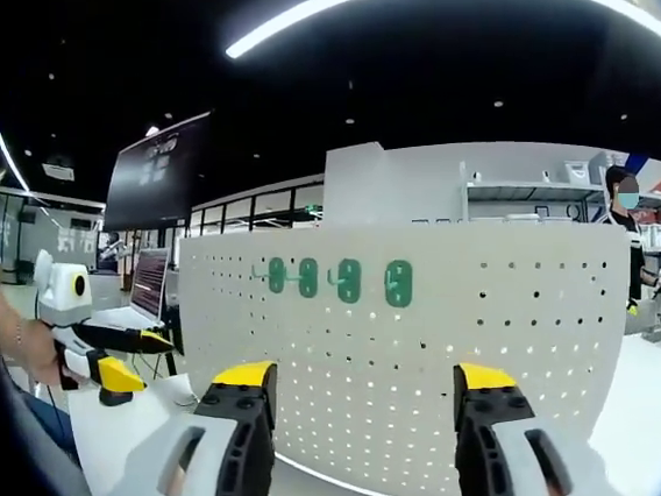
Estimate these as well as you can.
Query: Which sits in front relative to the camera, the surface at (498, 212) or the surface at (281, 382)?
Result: the surface at (281, 382)
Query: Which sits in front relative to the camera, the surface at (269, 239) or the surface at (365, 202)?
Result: the surface at (269, 239)
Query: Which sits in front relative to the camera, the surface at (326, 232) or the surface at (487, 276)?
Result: the surface at (487, 276)
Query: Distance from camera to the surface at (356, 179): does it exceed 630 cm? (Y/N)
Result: N
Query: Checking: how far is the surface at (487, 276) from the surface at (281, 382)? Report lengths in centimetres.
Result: 28.2 cm
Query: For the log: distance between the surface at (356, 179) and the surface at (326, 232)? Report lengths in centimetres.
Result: 278.6 cm
